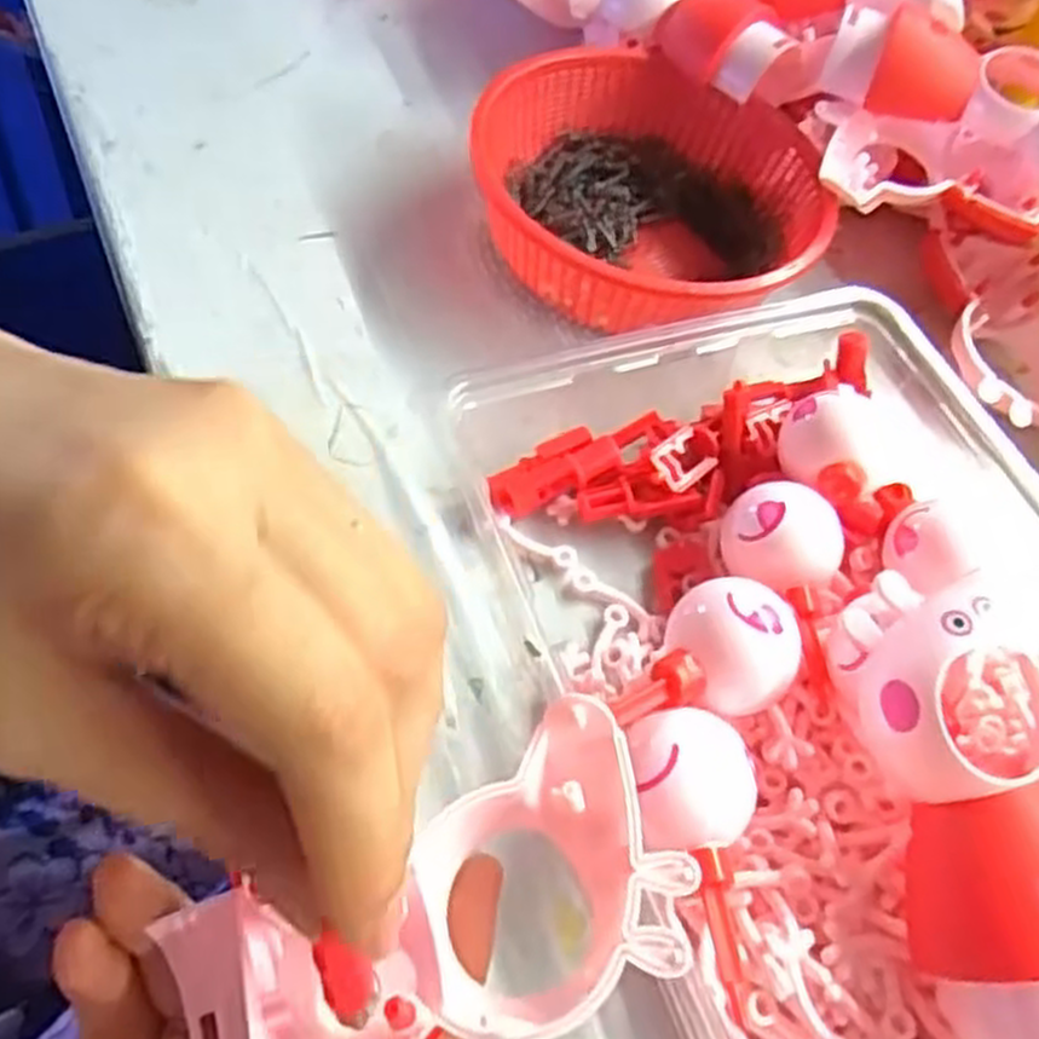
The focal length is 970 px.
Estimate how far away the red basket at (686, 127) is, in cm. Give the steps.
Edge pixels: (480, 199), (837, 201)
Physical size ≈ 13.6 cm
Size in pixels = √((837 - 480)² + (201 - 199)²) = 357 px
Depth = focal length · physical size / size in pixels = 970 · 13.6 / 357 = 37.0 cm
